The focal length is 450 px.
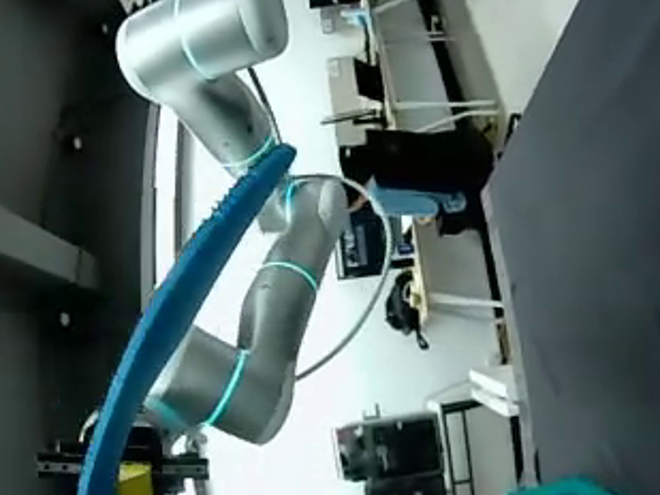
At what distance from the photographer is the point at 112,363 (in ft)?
9.703

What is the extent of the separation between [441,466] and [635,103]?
8.372 feet

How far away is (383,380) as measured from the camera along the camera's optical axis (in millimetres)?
3047

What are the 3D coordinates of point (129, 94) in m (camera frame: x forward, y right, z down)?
(3.631, -1.780, -1.451)

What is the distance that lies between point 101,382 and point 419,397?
233.5 centimetres

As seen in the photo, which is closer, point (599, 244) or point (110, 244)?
point (599, 244)

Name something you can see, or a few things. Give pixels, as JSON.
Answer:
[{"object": "insole", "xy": [186, 310]}]

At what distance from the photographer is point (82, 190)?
335.5 cm

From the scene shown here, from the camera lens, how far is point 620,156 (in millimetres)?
459

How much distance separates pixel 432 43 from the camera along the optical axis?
12.718ft

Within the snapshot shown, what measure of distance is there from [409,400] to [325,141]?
2.146 meters

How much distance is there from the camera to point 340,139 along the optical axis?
352.3 centimetres

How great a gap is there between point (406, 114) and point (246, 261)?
168.1cm

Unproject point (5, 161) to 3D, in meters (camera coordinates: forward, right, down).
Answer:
(2.501, -2.216, -0.740)

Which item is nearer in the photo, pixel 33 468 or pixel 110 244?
pixel 33 468

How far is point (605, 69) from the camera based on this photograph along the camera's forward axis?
45.4 centimetres

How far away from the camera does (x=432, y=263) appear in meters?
3.186

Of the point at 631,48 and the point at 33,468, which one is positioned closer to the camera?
the point at 631,48
